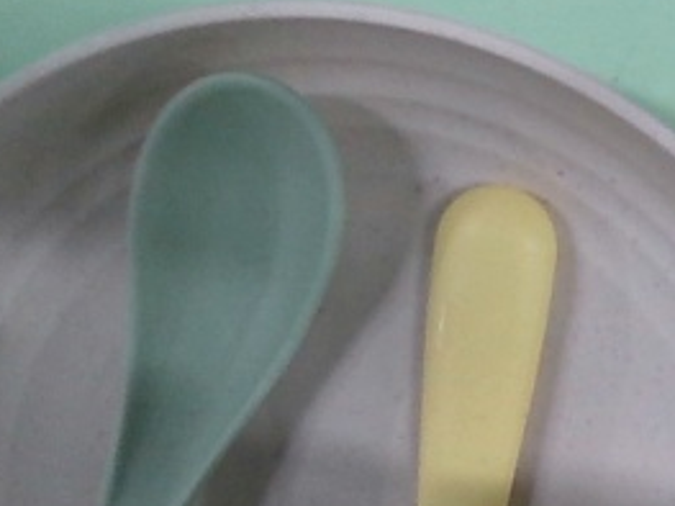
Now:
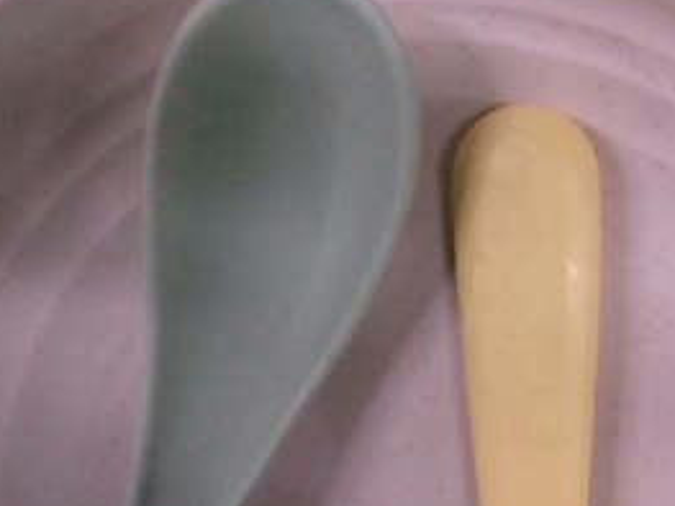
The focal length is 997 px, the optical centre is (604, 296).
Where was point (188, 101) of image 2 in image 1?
[165, 170]
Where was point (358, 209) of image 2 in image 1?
[296, 259]
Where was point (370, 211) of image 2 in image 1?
[306, 261]
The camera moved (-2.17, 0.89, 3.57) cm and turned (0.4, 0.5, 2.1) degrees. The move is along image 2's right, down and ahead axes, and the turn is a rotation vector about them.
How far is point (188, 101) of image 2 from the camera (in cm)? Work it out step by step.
In image 1: (165, 170)
Lens distortion: small
Corrected for the turn = (165, 170) rotated by (-0.4, -0.5, -2.1) degrees = (151, 193)
Shift in y = 193 − 101 = 92 px
Pixels from centre = 193 − 296 = -103 px
Depth = (focal length × move down − pixels from centre × move ahead) ÷ shift = (997 × 0.89 − (-103) × 3.57) ÷ 92 = (887.33 − (-367.71)) ÷ 92 = 1255.04 ÷ 92 = 13.6 cm
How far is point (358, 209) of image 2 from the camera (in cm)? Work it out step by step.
In image 1: (296, 259)
Lens distortion: small
Corrected for the turn = (296, 259) rotated by (-0.4, -0.5, -2.1) degrees = (285, 277)
Shift in x = 285 − 358 = -73 px
Pixels from centre = 285 − 604 = -319 px
Depth = (focal length × move right − pixels from centre × move ahead) ÷ shift = (997 × (-2.17) − (-319) × 3.57) ÷ (-73) = (-2163.49 − (-1138.83)) ÷ (-73) = -1024.66 ÷ (-73) = 14.0 cm
